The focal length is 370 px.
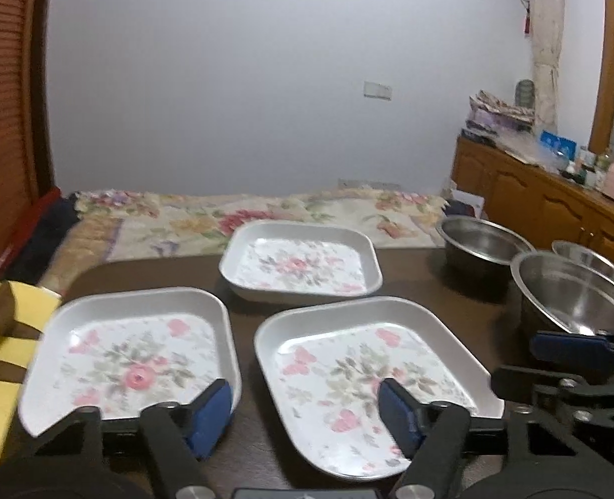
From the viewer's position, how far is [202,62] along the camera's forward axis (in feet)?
5.73

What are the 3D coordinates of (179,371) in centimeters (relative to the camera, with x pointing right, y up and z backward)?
(-8.9, -8.2, -23.7)

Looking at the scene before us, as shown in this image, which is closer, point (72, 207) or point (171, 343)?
point (171, 343)

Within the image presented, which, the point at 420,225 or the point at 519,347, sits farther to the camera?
the point at 420,225

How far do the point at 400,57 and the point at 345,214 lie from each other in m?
1.26

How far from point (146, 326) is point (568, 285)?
419 mm

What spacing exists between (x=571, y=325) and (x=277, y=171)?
1917mm

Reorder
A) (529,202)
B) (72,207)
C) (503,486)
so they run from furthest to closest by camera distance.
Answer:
1. (529,202)
2. (72,207)
3. (503,486)

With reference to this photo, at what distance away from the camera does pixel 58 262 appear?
78.1 cm

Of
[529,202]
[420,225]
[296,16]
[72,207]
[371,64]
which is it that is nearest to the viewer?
[72,207]

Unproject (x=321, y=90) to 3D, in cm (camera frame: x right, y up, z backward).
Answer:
(7.7, 89.1, -194.8)

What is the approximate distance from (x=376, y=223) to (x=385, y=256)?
2.686 feet

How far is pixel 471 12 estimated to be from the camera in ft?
5.97

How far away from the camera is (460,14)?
182.3cm

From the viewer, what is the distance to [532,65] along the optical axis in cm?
193.8

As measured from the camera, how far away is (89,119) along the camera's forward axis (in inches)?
67.99

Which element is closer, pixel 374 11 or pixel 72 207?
pixel 72 207

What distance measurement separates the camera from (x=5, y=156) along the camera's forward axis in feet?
2.43

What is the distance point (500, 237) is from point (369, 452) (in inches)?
13.90

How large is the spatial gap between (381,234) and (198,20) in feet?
4.90

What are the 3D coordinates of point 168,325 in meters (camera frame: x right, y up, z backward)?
(-0.111, -0.059, -0.279)

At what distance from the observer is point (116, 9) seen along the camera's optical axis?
148.4 centimetres

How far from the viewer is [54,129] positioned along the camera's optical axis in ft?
5.55
